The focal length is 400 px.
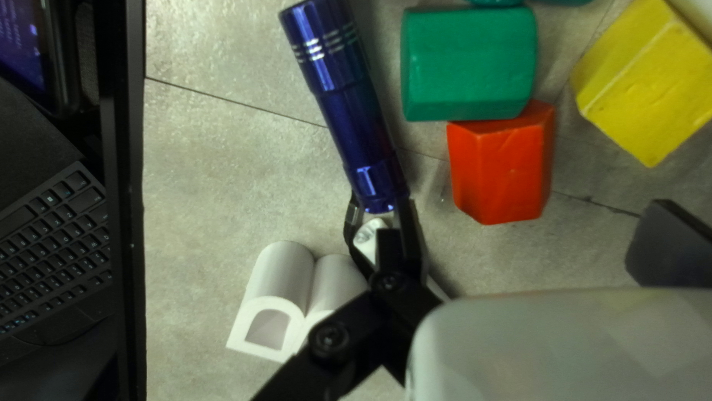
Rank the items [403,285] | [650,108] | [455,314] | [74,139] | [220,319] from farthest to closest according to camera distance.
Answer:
1. [74,139]
2. [220,319]
3. [650,108]
4. [403,285]
5. [455,314]

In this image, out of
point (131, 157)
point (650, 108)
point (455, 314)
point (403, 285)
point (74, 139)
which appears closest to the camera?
point (455, 314)

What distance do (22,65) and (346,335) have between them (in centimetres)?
16.4

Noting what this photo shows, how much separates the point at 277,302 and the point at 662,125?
0.167 m

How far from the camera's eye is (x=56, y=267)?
447 mm

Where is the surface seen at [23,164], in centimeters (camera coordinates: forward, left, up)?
(39.4, 33.0, 3.7)

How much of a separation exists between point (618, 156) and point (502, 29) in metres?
0.100

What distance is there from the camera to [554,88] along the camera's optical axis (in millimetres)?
165

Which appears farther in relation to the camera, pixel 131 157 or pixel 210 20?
pixel 131 157

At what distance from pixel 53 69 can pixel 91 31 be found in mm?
23

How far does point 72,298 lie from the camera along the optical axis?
471mm

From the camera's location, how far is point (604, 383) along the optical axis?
0.064 metres

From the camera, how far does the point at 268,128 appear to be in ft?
0.583

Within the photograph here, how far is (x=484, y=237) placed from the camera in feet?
0.682

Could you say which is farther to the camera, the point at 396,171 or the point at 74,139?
the point at 74,139

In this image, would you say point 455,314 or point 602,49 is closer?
point 455,314

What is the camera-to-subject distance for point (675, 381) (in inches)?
2.51

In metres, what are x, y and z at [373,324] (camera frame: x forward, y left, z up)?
(0.101, -0.004, -0.031)

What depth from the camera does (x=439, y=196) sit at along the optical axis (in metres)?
0.195

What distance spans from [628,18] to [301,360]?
0.508 ft

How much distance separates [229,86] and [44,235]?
393 millimetres

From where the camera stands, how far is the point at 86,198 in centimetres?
39.9

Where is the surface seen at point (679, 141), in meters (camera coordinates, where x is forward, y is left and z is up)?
(0.146, -0.119, 0.022)
